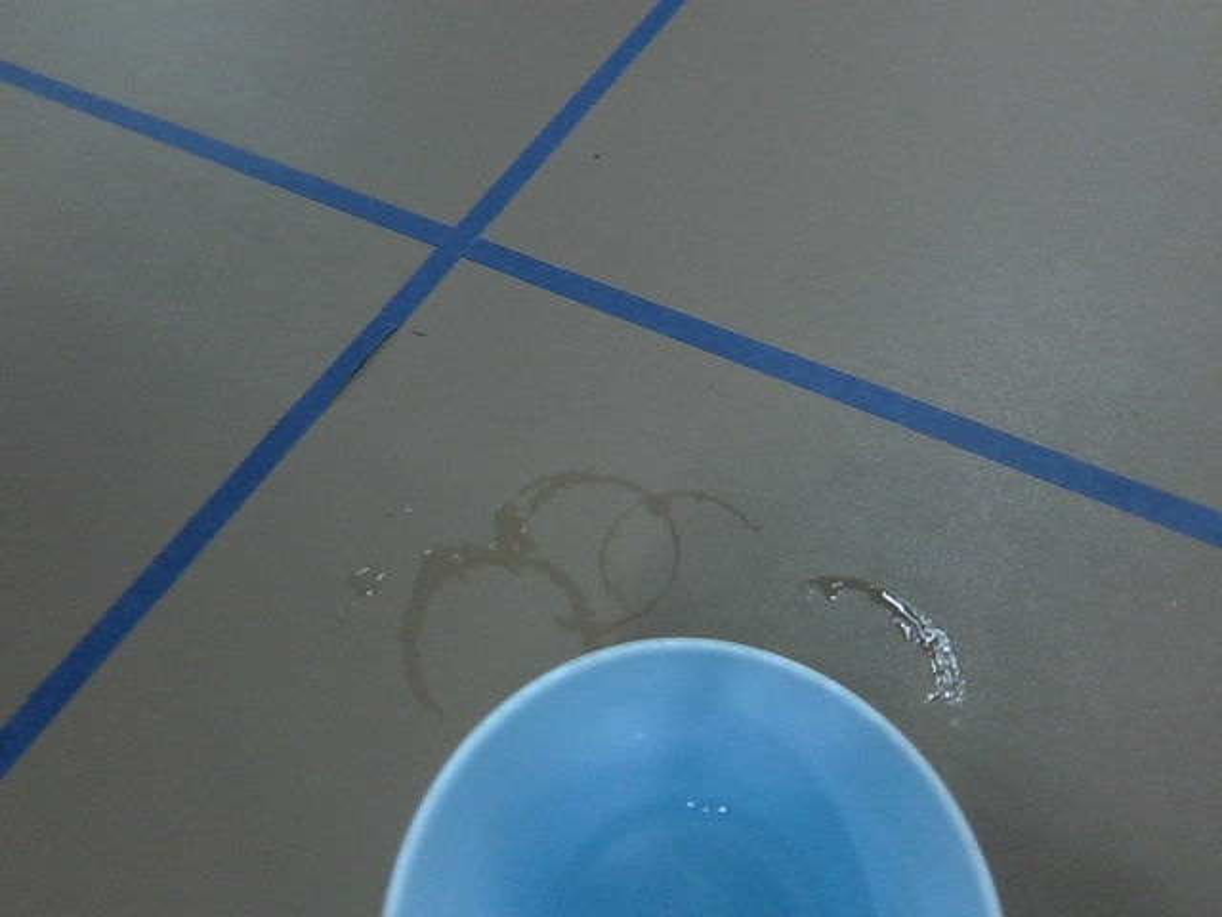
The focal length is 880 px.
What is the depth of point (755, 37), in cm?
33.9
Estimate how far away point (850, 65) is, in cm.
32.5
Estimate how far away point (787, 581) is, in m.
0.221
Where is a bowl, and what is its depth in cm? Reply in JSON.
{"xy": [707, 778], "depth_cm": 16.5}
